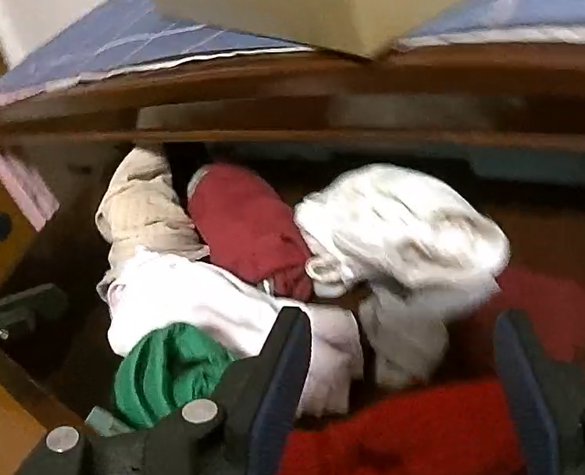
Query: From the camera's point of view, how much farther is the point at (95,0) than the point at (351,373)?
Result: 852 mm
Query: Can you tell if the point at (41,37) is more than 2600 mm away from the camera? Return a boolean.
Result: false
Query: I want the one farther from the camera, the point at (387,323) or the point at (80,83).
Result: the point at (80,83)
